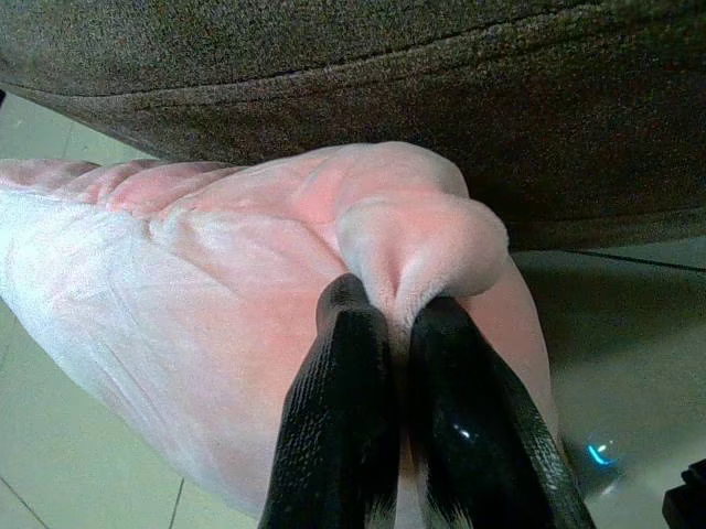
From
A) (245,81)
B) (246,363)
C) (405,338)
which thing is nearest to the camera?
(405,338)

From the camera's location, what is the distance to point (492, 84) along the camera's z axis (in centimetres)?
13.1

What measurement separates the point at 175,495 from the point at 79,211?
0.479 meters

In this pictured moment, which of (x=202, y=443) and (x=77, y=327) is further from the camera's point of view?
(x=77, y=327)

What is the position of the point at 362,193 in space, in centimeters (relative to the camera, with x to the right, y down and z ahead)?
(0.2, -1.8, 12.0)

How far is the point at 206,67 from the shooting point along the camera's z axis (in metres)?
0.161

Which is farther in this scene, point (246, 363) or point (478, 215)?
point (246, 363)

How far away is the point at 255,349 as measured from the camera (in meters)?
0.119

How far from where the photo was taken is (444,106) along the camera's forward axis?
0.145 m

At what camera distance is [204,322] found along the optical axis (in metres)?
0.131

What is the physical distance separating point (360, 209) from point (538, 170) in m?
0.118

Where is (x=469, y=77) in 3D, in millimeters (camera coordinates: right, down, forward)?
(34, -53, 130)

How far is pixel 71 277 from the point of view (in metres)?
0.185

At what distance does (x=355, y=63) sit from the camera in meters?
0.136

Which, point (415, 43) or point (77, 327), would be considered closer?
point (415, 43)

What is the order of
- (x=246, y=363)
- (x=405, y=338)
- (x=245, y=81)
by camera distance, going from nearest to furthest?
(x=405, y=338) < (x=246, y=363) < (x=245, y=81)

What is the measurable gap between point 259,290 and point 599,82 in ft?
0.375

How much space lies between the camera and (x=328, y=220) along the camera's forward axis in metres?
0.132

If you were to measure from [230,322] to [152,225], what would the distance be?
68 millimetres

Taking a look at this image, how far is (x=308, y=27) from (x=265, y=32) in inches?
0.64

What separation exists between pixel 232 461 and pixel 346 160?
96mm

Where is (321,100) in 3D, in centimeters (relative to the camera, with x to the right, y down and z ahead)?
(-1.1, -5.5, 15.5)

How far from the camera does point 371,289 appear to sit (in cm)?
8.3
